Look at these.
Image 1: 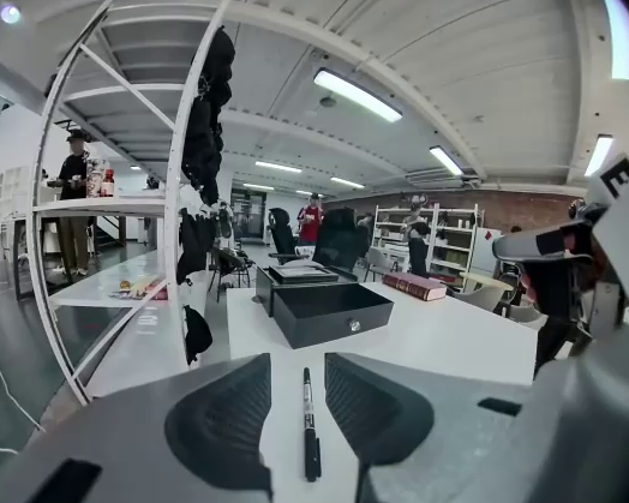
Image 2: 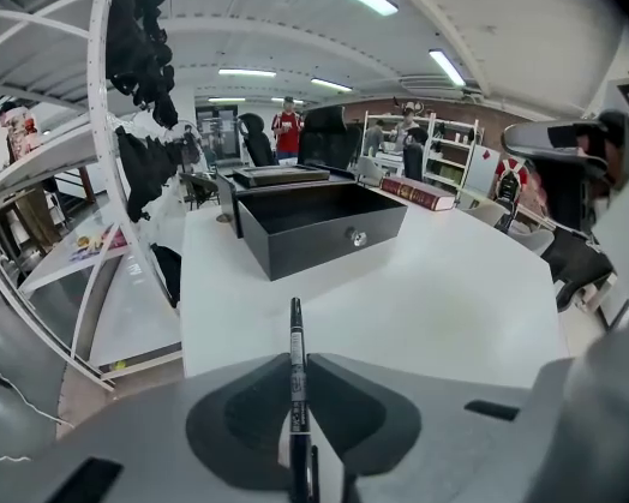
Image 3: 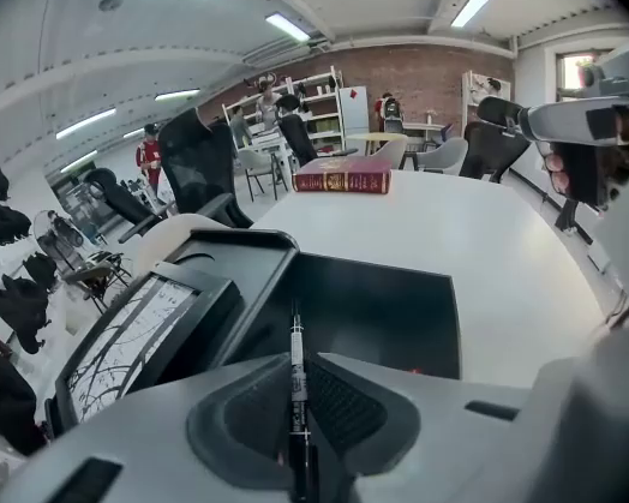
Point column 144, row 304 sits 0.096 metres from the camera.
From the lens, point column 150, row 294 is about 0.104 metres away.
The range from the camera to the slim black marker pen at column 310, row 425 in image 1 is 0.131 metres.
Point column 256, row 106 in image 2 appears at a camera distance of 3.914 metres.
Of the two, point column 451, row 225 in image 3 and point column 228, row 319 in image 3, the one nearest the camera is point column 228, row 319 in image 3.
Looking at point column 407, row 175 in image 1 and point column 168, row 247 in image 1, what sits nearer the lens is point column 168, row 247 in image 1.
